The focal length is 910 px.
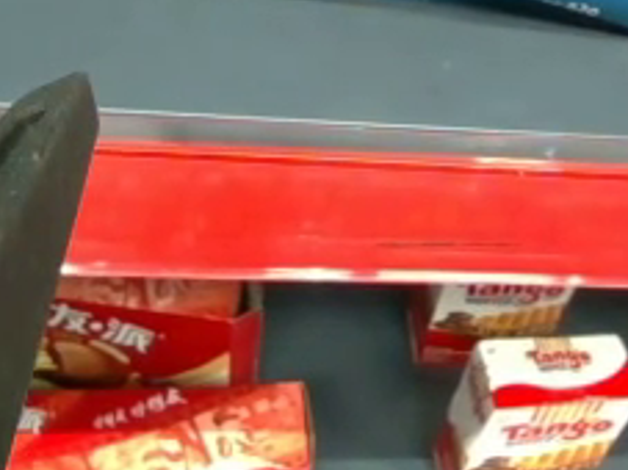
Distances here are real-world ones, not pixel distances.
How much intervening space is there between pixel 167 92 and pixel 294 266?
66 millimetres

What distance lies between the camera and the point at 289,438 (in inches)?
21.16

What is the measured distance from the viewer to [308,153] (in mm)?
266

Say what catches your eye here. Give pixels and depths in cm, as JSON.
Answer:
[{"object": "red shelf rail", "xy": [416, 205], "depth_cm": 27.7}]

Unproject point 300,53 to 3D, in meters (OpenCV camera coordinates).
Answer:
(-0.004, -0.059, 0.288)

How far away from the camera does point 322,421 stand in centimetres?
66.4

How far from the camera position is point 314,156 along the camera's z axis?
26.6 centimetres

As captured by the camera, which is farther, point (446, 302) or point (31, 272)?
point (446, 302)

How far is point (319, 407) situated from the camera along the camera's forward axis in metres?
0.669

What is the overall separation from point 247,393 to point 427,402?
0.186 m

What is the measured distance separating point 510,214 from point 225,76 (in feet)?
0.324

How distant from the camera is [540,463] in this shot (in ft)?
1.973

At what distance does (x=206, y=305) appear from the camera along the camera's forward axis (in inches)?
22.90

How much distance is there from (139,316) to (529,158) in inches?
14.08

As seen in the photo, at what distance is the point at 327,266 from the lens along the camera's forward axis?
0.929 feet

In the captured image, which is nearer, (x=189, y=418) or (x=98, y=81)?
(x=98, y=81)

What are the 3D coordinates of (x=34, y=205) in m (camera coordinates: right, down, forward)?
(-0.031, -0.004, 0.104)

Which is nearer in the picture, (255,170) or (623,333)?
(255,170)
